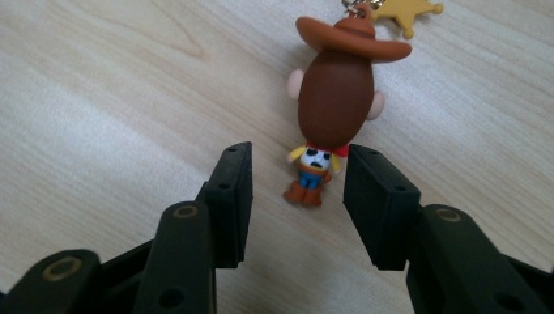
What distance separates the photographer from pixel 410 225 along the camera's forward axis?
73 millimetres

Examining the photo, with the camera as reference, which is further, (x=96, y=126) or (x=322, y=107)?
(x=96, y=126)

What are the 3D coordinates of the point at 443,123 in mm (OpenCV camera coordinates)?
(73, -14, 123)

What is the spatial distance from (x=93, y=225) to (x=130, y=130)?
4.5 cm

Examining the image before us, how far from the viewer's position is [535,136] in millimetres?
124

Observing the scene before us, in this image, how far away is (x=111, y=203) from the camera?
0.400ft

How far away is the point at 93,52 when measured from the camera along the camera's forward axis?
0.389 ft

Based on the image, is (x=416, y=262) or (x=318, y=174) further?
(x=318, y=174)

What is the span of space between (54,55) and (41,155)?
0.042 meters

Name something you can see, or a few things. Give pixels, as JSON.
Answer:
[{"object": "gold star", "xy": [407, 11]}]

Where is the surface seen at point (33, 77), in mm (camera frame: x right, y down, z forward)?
(-102, -33, 119)

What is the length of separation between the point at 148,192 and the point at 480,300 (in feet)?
0.384

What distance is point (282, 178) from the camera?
12.3 centimetres

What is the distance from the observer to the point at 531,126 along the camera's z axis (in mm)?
123

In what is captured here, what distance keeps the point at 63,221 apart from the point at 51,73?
0.063 metres

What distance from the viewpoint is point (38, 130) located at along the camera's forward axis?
12.0cm

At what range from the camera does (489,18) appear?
120mm

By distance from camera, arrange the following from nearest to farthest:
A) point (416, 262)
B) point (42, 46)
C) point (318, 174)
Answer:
point (416, 262) → point (318, 174) → point (42, 46)
